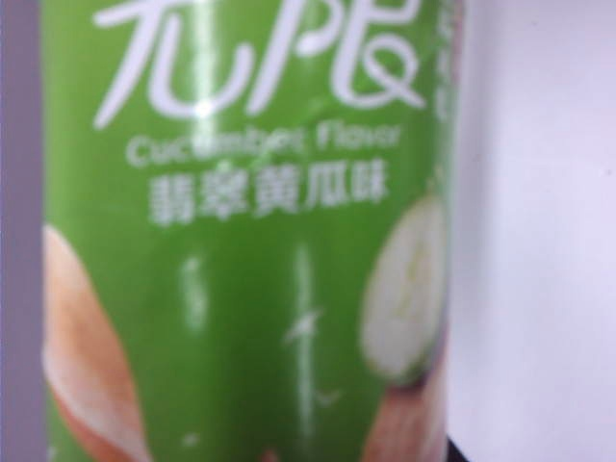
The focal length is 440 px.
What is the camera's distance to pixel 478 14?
231mm

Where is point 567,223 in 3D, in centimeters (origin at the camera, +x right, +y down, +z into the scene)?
(12.1, -0.4, 21.2)

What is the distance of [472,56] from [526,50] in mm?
26

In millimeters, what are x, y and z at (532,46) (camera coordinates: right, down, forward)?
(109, -93, 220)

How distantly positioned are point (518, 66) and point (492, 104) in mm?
21

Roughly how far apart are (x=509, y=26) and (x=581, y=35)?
0.034 meters

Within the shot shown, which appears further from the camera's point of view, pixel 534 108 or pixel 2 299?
pixel 2 299

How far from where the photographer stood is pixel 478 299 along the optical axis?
0.749ft

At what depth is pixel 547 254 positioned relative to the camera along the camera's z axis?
21.6cm

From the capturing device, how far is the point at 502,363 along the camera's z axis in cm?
22.3

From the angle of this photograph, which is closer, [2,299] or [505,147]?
[505,147]

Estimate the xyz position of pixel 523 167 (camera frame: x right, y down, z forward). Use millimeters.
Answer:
(104, -32, 221)

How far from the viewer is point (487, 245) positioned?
0.227 m

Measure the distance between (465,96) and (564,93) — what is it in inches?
1.81

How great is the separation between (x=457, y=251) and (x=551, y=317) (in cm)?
5.3

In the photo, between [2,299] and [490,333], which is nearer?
[490,333]

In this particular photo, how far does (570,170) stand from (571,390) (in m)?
0.106

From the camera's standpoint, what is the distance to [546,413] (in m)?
0.215

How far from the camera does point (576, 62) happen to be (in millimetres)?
212

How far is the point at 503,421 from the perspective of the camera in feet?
0.730

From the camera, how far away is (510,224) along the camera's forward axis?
0.731ft
